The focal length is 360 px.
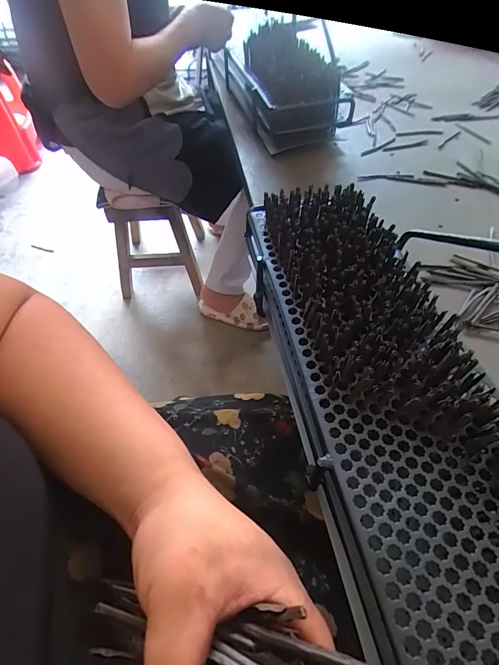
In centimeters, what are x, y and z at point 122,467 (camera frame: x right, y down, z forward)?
(-7.7, 8.1, 21.7)

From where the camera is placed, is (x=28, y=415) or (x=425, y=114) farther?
(x=425, y=114)

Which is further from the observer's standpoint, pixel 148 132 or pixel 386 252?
pixel 148 132

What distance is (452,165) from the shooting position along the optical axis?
63.6cm

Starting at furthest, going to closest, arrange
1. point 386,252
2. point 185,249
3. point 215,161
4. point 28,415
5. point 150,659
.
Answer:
point 185,249 → point 215,161 → point 386,252 → point 28,415 → point 150,659

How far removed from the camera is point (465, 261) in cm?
48.8

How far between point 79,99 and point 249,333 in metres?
0.66

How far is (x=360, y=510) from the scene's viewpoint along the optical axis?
9.02 inches

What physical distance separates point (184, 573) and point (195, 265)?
36.56 inches

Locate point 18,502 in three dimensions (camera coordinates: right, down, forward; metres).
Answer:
(-0.147, 0.108, 0.229)

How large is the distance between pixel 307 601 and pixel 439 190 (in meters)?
0.63

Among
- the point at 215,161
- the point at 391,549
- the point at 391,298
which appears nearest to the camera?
the point at 391,549

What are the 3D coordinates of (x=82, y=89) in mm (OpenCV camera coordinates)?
(-306, -446, 661)

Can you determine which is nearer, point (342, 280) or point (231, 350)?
point (342, 280)

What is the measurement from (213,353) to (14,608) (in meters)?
0.80

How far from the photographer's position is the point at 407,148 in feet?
2.22

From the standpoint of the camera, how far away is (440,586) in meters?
0.20

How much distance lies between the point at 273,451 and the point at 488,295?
32.4cm

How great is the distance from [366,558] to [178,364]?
2.722 ft

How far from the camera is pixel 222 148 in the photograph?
0.85 meters

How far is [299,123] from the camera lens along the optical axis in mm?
638

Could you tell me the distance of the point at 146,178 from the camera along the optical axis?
860 millimetres

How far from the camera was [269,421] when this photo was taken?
0.42m
